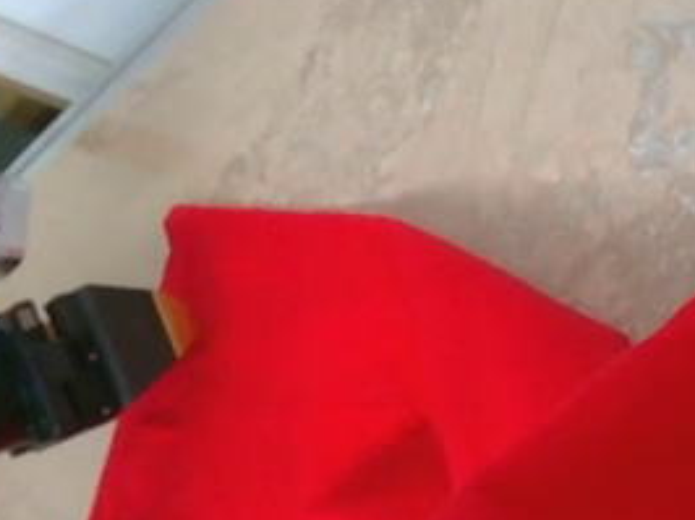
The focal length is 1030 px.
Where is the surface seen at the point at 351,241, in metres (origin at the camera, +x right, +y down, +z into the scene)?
(0.002, -0.007, 0.439)

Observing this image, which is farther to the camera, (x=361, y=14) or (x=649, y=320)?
(x=361, y=14)

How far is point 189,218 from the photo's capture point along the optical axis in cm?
54.2

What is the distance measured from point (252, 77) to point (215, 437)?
198 millimetres

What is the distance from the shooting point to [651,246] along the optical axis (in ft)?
1.108

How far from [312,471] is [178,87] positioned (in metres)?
0.292

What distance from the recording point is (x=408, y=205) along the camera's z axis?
43.7 centimetres

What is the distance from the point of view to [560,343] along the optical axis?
1.065 feet

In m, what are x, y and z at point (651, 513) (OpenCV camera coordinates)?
(0.043, 0.036, 0.144)

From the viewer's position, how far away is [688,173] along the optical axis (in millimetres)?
335

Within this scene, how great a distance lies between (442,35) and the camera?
44.9cm

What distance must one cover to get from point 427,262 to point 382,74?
120 millimetres

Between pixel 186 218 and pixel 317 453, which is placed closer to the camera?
pixel 317 453

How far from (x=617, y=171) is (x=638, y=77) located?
0.033 metres

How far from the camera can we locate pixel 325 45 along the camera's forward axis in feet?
1.695

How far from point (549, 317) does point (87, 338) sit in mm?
229

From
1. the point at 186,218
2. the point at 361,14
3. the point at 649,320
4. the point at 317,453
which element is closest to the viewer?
the point at 649,320

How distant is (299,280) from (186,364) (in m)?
0.089

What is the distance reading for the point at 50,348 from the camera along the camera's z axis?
45.7 cm

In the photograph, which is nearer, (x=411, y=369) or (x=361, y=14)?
(x=411, y=369)

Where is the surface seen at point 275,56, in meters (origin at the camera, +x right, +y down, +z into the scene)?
(-0.038, -0.105, 0.552)

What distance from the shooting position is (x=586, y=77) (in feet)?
1.247

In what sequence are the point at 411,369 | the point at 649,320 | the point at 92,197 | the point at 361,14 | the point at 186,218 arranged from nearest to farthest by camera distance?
the point at 649,320
the point at 411,369
the point at 361,14
the point at 186,218
the point at 92,197
